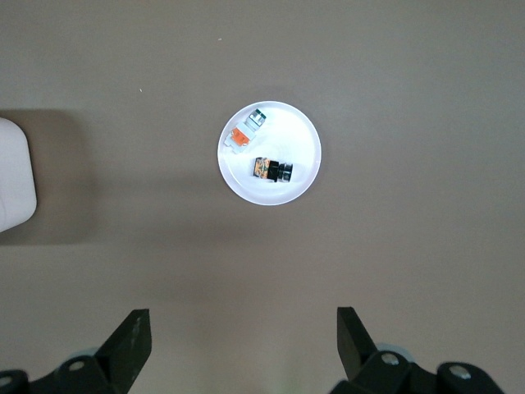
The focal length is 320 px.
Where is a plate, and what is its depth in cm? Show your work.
Position in the image: (287, 139)
Edges: (217, 153), (321, 153)
Apparent span = 321 - 217 = 104 px
Real span ~ 18.6 cm
Depth = focal length * real span / apparent span = 320 * 18.6 / 104 = 57.2 cm
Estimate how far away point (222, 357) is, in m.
0.661
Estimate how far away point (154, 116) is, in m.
0.576
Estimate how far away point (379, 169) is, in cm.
58.3
